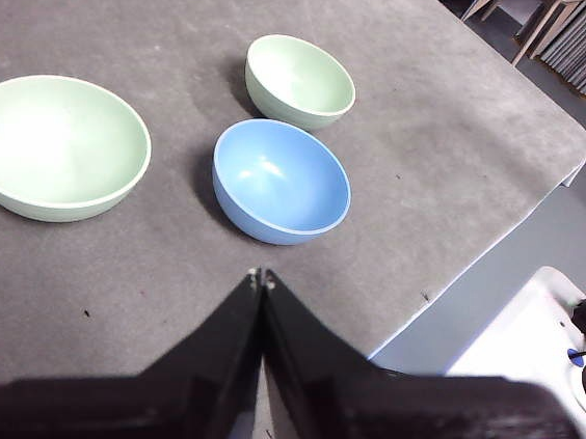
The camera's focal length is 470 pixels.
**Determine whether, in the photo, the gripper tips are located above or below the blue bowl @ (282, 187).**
below

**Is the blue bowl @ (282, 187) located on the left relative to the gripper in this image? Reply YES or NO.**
NO

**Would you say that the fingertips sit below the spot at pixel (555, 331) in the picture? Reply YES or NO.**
NO

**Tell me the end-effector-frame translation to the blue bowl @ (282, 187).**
right by 0.022 m / down by 0.098 m / forward by 0.349 m

